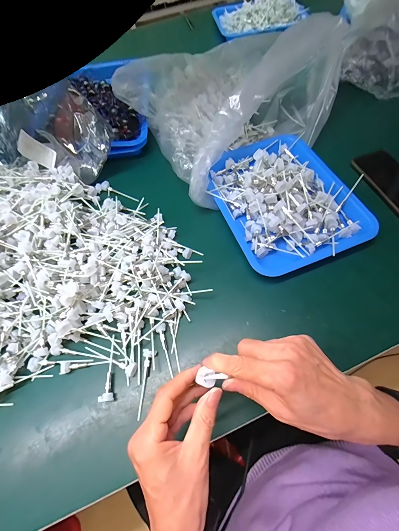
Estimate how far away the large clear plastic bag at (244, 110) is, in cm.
49.4
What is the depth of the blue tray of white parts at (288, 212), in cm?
44.5
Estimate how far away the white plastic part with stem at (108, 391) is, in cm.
34.9
